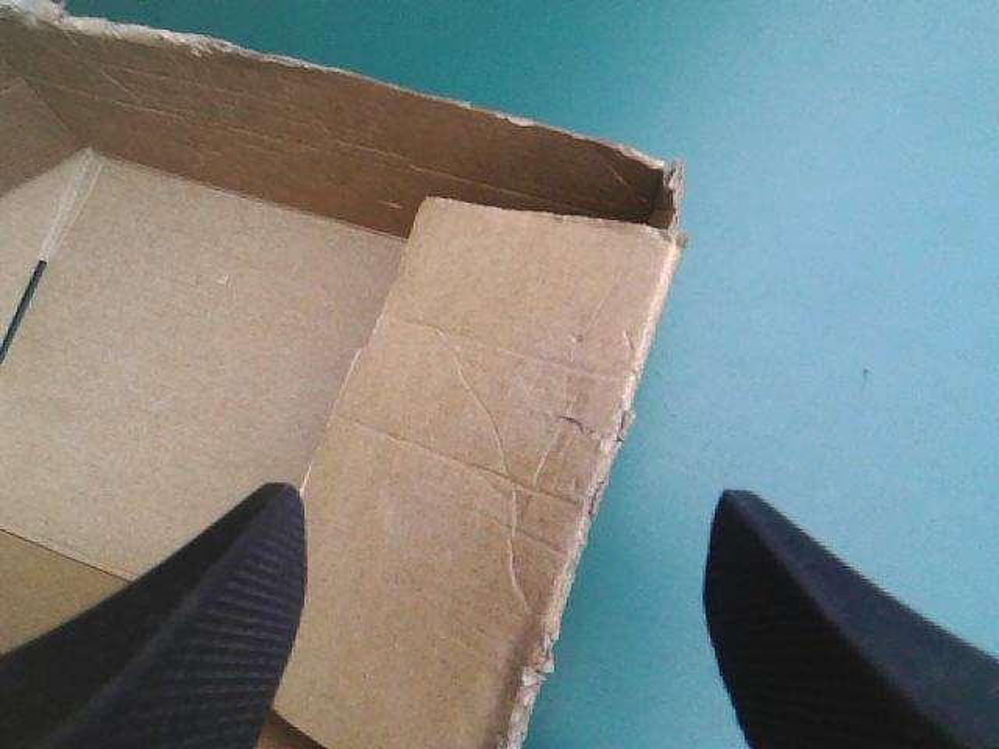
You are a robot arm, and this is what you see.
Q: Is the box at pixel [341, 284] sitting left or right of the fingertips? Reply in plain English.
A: Left, I think.
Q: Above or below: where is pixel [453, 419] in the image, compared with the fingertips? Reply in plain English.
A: Pixel [453, 419] appears above the fingertips in the image.
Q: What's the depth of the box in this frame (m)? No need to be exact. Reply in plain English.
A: Depth: 0.34m.
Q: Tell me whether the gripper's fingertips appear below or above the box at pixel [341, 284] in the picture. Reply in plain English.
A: In the picture, the gripper's fingertips are below the box at pixel [341, 284].
